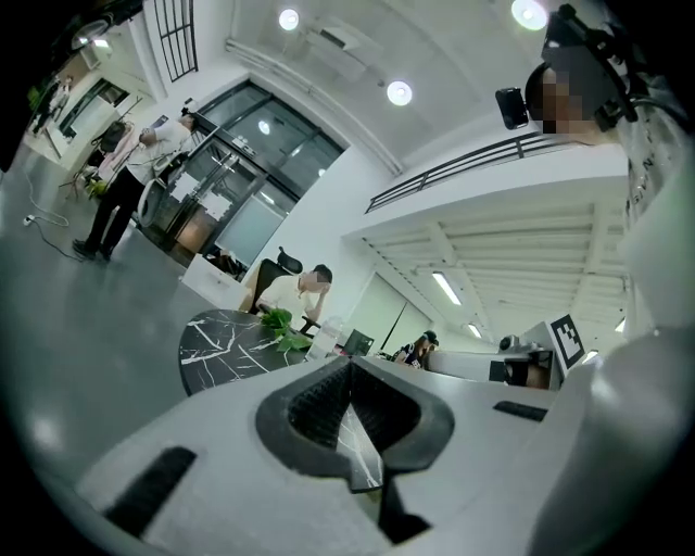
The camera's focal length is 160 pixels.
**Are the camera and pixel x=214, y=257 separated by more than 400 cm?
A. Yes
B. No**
B

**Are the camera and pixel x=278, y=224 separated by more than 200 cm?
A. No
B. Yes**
B

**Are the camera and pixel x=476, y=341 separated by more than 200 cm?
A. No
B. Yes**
B

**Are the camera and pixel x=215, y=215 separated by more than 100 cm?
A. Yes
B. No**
A

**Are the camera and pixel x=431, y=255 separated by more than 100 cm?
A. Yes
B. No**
A

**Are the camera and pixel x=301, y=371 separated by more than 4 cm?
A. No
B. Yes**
B

